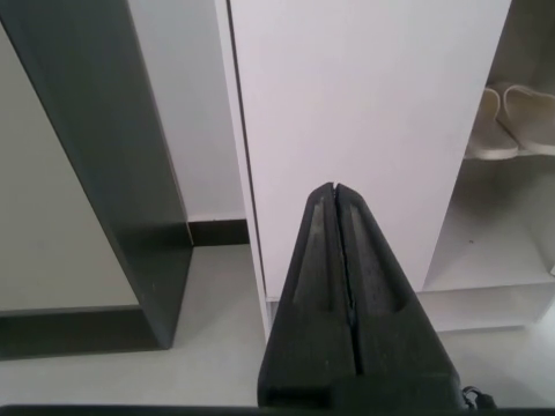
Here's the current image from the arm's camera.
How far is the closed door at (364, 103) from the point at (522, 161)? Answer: 17.7 in
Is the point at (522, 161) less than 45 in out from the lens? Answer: yes
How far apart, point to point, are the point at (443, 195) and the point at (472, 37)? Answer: 7.0 in
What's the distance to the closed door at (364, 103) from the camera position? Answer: 14.2 in
